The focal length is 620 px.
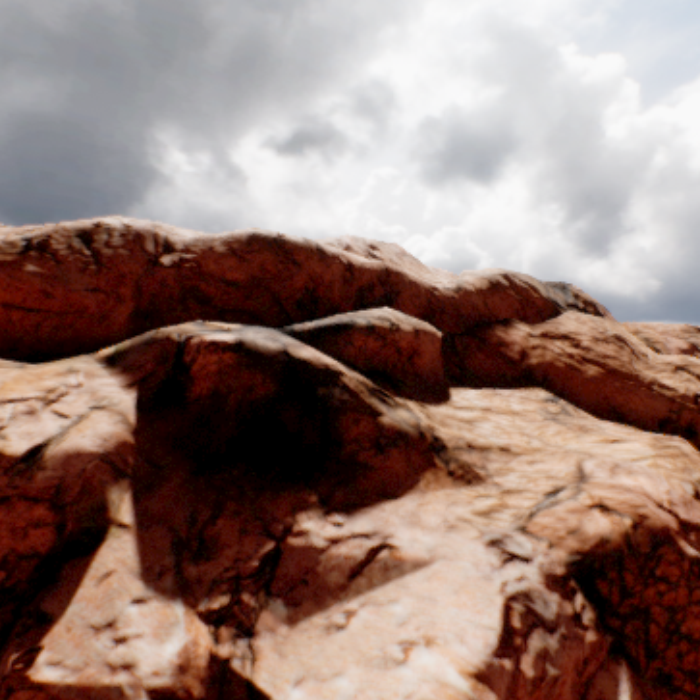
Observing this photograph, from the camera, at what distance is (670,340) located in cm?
3793

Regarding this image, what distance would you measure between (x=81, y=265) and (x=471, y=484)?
661 inches

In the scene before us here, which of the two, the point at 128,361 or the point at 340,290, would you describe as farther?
the point at 340,290

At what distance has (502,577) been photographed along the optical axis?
14369mm

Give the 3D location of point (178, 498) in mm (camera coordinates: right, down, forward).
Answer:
(-4453, 3926, 17062)

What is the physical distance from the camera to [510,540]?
15690 mm

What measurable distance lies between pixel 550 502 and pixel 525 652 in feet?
17.0

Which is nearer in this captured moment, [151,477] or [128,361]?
[151,477]

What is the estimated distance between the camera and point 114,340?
2492 centimetres

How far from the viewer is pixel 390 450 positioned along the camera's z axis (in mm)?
19090

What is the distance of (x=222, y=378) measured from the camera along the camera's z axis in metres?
19.5

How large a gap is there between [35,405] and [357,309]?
13004mm

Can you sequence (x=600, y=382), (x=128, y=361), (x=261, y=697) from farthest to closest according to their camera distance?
(x=600, y=382) → (x=128, y=361) → (x=261, y=697)

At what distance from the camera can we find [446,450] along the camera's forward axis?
19.4 meters

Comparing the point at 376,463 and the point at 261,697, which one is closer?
the point at 261,697

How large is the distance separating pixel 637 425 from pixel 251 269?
1841 centimetres

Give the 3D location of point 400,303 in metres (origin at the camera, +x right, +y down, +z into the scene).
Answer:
(2.37, -2.09, 27.60)

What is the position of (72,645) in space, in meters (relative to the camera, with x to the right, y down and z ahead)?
(-5.40, 5.82, 13.03)

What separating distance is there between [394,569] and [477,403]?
372 inches

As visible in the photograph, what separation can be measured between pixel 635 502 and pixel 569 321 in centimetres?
1686

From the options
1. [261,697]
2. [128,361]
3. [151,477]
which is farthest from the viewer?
[128,361]

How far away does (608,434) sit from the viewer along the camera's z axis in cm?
2134

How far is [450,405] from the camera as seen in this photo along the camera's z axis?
2266 cm
